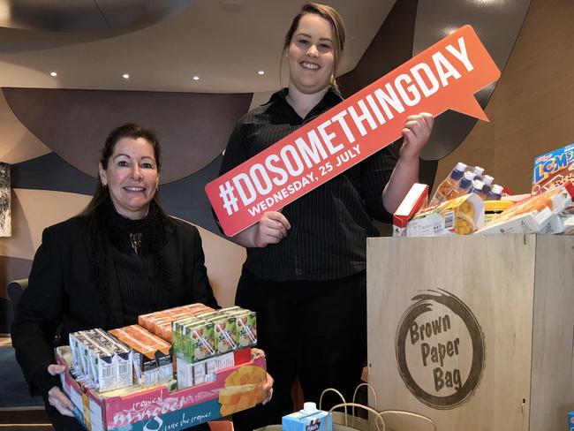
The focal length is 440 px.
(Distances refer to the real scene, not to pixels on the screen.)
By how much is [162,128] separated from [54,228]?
4.79 m

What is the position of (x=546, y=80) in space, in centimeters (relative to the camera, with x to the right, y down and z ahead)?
(91, -47, 154)

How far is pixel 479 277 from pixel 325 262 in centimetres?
47

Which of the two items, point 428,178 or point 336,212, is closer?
point 336,212

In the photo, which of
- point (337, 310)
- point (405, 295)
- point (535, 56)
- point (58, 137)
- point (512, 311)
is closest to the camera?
point (512, 311)

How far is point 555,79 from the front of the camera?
149cm

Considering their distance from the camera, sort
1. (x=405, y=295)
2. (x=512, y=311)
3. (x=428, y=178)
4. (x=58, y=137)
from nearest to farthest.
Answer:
(x=512, y=311) < (x=405, y=295) < (x=428, y=178) < (x=58, y=137)

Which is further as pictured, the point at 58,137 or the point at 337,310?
the point at 58,137

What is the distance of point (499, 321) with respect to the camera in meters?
0.81

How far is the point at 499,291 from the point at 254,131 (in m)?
0.85

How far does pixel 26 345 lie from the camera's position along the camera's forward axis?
1.21 metres

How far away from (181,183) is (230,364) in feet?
16.8

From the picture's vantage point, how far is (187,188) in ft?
19.3

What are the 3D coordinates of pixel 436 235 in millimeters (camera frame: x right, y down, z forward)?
(312, 41, 921)

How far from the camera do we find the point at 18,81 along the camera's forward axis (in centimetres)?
541

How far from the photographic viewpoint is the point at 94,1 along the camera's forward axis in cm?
342

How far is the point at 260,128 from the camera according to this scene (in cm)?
136

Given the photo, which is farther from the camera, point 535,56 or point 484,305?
point 535,56

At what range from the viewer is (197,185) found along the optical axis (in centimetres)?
589

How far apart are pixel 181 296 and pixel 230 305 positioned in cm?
449

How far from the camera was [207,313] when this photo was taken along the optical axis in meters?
1.10

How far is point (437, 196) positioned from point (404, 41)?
2407mm

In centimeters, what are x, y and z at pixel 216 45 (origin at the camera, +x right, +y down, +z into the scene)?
(-68, -165, 428)
